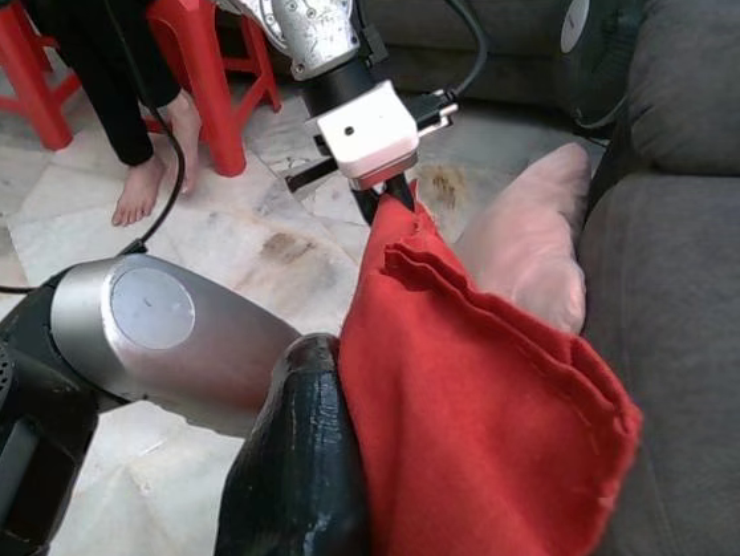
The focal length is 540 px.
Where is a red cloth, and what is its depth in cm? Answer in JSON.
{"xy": [496, 426], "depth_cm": 6.2}
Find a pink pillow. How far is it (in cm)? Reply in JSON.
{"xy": [515, 247], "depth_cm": 75.4}
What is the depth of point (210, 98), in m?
1.226
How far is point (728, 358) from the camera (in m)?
0.517
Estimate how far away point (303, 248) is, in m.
1.218
